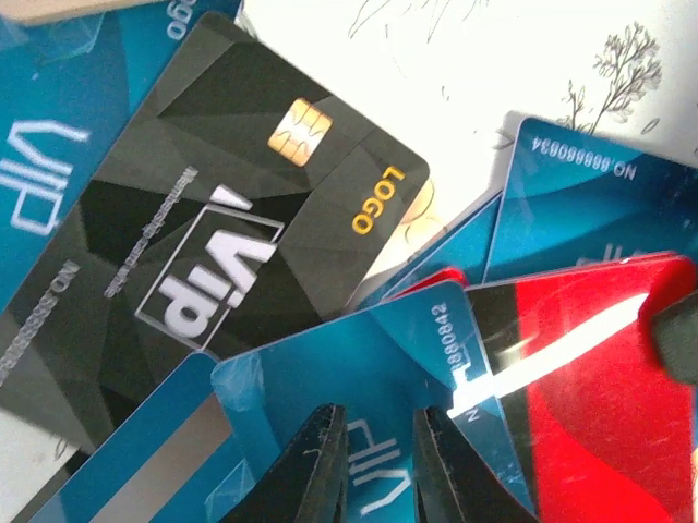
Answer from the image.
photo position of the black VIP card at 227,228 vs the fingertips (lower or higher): higher
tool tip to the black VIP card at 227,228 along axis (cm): 1.6
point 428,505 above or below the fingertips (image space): below
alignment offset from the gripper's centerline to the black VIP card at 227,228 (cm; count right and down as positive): -3.1, -3.8
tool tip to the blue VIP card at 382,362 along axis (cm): 0.7
